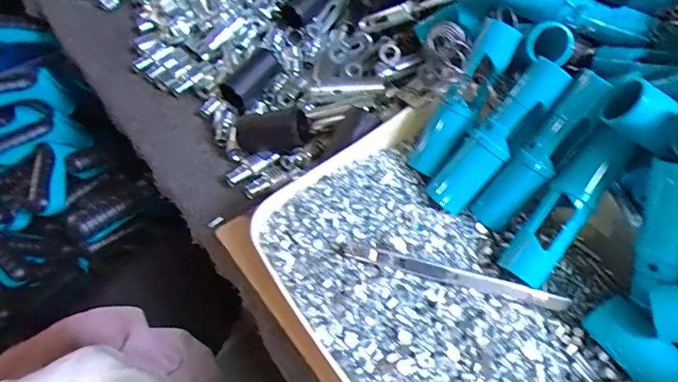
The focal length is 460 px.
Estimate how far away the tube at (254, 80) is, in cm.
48.1
